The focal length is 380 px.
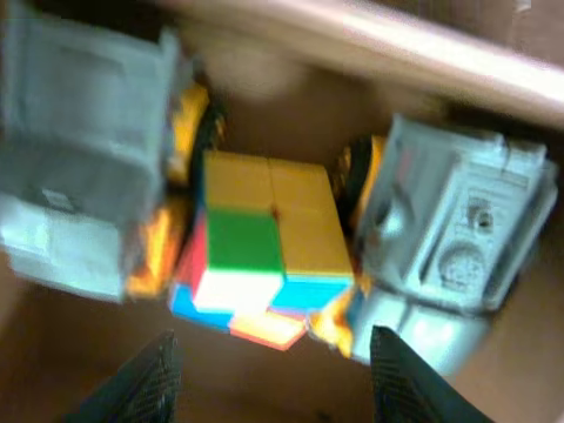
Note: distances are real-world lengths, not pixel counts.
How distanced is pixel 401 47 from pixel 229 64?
10.2 cm

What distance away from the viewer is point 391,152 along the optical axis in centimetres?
12.8

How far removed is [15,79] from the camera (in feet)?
0.335

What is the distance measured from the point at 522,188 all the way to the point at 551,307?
3.7 centimetres

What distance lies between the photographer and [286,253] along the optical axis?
125mm

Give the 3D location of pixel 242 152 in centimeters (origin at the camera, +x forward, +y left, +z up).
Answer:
(17.2, 1.8, 2.7)

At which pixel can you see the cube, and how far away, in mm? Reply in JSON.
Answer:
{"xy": [262, 248], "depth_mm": 124}

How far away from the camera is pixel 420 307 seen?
0.120m

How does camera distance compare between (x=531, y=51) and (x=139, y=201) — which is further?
(x=531, y=51)

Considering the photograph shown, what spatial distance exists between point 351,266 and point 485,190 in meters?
0.048

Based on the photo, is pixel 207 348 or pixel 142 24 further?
pixel 207 348

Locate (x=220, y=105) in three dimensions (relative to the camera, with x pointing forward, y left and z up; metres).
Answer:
(0.153, 0.025, 0.043)

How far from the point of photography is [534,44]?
162 mm

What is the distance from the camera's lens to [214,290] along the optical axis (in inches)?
4.80

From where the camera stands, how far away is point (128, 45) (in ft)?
0.330

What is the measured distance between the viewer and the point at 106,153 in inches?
4.31

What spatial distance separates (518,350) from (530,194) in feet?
0.167
